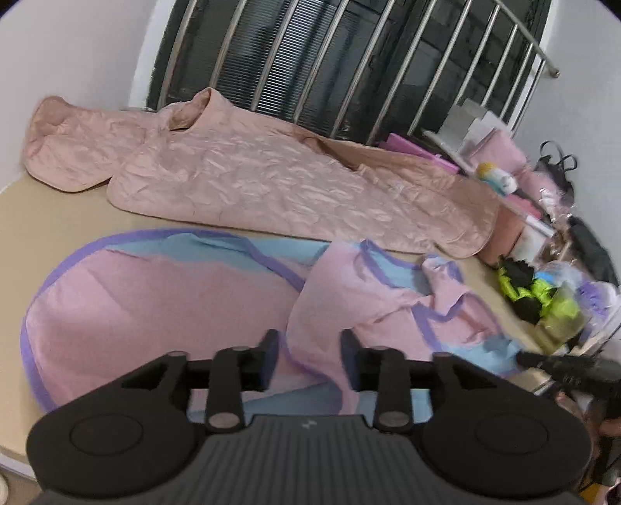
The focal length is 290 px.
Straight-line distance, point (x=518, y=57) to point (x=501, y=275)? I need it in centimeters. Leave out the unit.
112
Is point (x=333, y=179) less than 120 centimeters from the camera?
yes
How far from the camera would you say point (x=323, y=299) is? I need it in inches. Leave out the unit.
10
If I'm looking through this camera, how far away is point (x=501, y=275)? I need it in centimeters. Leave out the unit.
45
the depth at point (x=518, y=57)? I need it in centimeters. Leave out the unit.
76
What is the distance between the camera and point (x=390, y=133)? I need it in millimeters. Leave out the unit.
873
